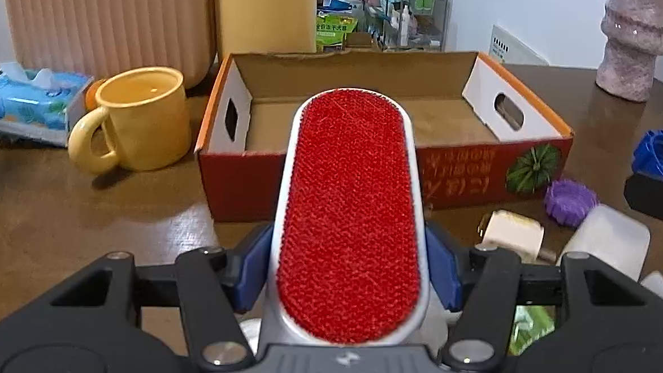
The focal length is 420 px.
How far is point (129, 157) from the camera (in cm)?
38.4
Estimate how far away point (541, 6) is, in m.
1.262
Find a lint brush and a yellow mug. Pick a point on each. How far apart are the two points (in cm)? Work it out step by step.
Lint brush: at (349, 202), depth: about 14.5 cm
Yellow mug: at (143, 120), depth: about 36.7 cm
Difference across the image: about 19.8 cm
Depth difference = 36.7 - 14.5 = 22.2 cm
Straight-line distance = sqrt(difference across the image^2 + depth difference^2) = sqrt(19.8^2 + 22.2^2) = 29.7 cm
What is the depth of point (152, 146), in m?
0.385
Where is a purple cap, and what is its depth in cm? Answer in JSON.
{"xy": [570, 196], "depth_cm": 35.3}
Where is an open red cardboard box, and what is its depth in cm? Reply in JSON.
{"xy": [465, 176], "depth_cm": 34.8}
